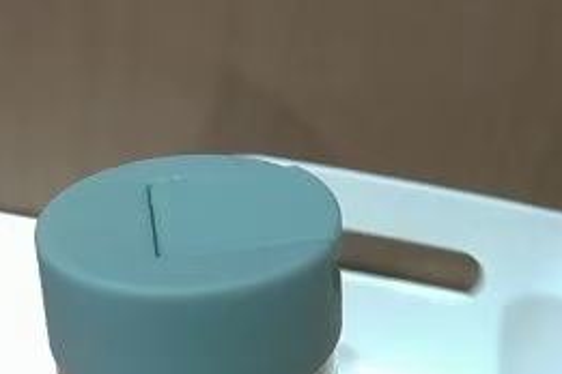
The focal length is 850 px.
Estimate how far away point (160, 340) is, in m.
0.108
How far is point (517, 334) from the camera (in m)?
0.398
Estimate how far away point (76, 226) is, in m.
0.122
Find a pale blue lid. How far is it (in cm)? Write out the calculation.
Pixel: (190, 276)
Endpoints: (41, 282), (339, 282)
Size in the image = 339 - 41 = 298 px
Actual size ≈ 4.1 cm
Depth = focal length × actual size / size in the image = 850 × 4.1 / 298 = 11.7 cm
